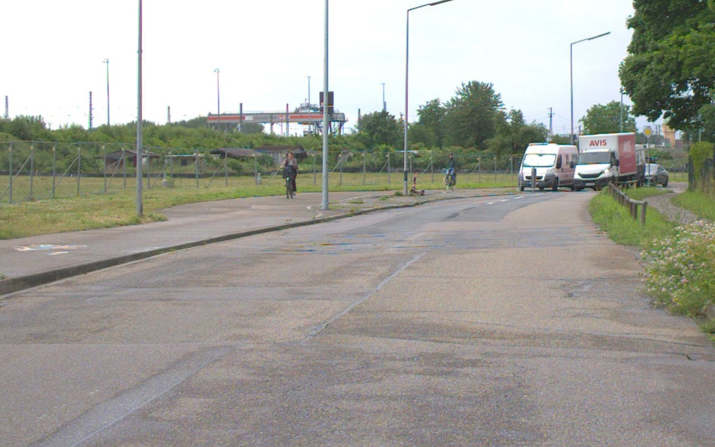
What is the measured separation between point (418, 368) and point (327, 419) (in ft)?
7.97

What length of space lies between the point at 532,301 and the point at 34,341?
6.06 metres

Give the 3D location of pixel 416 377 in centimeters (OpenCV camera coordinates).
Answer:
(39, 102, 1269)

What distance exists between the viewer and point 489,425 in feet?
35.2

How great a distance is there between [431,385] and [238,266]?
514 inches

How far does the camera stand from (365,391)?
11989mm

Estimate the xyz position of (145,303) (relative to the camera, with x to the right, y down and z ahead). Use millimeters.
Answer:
(-2128, 793, 19220)

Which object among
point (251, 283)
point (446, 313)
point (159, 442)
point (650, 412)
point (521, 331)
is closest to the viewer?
point (159, 442)

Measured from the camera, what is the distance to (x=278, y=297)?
64.7 ft

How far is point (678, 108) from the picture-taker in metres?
76.2

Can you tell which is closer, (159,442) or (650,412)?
(159,442)

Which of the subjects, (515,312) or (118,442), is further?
(515,312)

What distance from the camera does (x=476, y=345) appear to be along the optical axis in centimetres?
1476

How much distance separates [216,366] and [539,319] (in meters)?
4.90

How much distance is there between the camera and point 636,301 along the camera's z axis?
19.9 m

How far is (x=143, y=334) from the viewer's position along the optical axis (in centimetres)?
1592

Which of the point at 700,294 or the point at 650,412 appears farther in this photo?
the point at 700,294

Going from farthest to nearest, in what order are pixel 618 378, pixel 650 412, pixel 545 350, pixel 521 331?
pixel 521 331
pixel 545 350
pixel 618 378
pixel 650 412

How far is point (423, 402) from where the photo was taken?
1157 centimetres

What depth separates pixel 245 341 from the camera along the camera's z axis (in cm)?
1507

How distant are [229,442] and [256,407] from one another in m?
1.20

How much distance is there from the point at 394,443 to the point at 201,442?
1004 millimetres

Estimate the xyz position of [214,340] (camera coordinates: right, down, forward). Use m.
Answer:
(-1.12, 0.91, 15.06)
